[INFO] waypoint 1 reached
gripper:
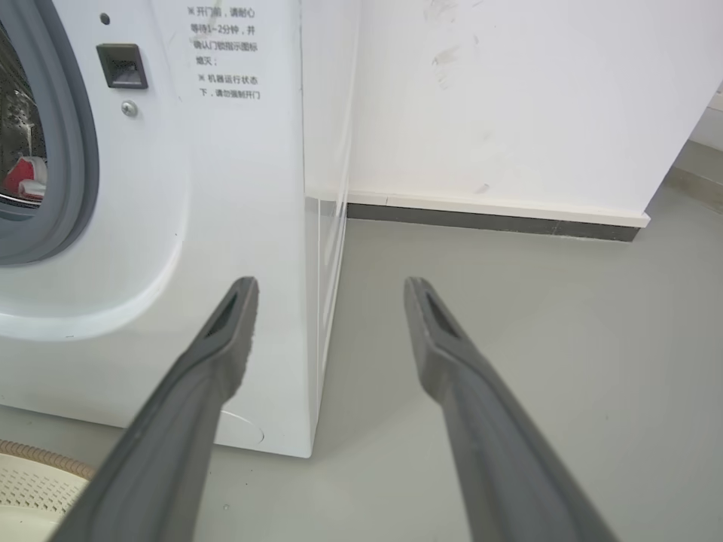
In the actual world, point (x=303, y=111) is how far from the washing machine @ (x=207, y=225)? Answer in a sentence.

It's about 9.7 centimeters.

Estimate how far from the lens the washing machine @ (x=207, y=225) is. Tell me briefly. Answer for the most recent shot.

Maybe 22.8 centimeters.

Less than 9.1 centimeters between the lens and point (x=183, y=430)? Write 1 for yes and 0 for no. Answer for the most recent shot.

1

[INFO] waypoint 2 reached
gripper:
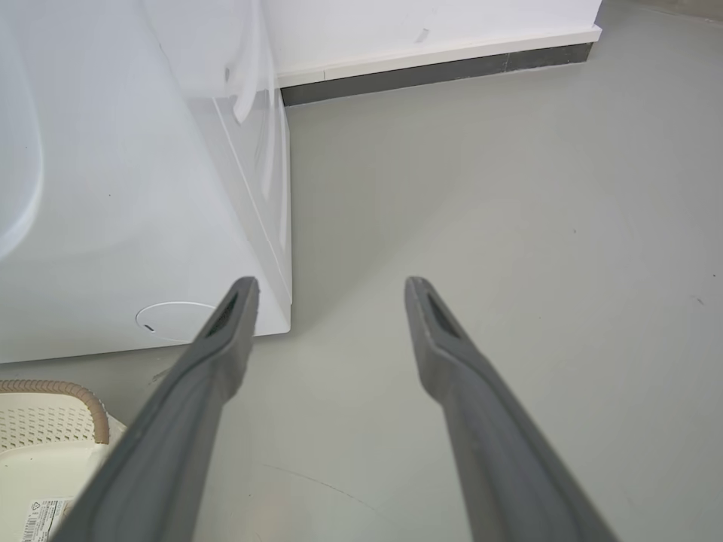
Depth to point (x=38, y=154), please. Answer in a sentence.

The depth is 22.9 centimeters.

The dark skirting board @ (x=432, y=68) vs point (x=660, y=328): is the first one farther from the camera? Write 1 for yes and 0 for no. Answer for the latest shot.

1

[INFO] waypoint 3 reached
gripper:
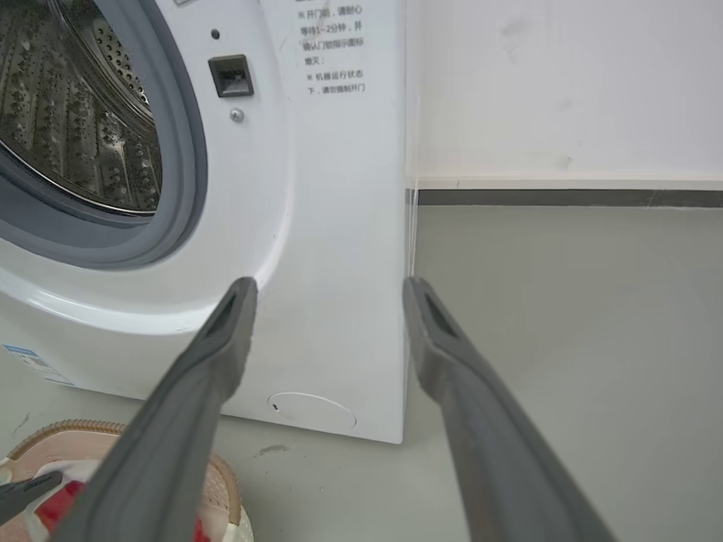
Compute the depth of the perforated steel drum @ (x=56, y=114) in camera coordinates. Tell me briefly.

Depth: 53.4 centimeters.

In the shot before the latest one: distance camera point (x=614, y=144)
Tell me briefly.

Depth: 69.8 centimeters.

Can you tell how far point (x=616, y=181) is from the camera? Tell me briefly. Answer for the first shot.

Estimated at 82.5 centimeters.

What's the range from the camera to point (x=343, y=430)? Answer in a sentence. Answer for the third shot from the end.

It's about 54.2 centimeters away.

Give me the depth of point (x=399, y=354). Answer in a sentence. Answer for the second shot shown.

It's about 49.8 centimeters away.

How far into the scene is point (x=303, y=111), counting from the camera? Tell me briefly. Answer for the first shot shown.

18.4 centimeters, roughly.

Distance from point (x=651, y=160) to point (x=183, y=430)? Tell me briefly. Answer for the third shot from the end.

approx 99.1 centimeters

